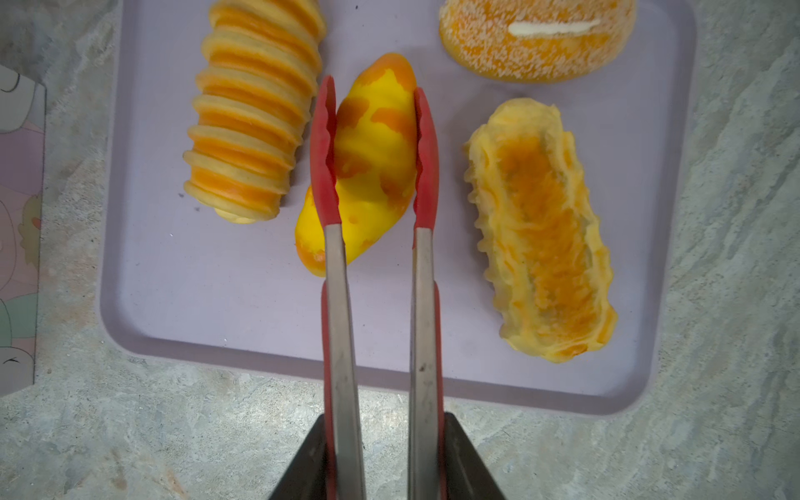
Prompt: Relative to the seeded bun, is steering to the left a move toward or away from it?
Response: Away from.

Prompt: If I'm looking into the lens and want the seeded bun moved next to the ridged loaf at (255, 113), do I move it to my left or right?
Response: Right.

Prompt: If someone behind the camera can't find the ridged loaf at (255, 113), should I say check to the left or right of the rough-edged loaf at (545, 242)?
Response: Left.

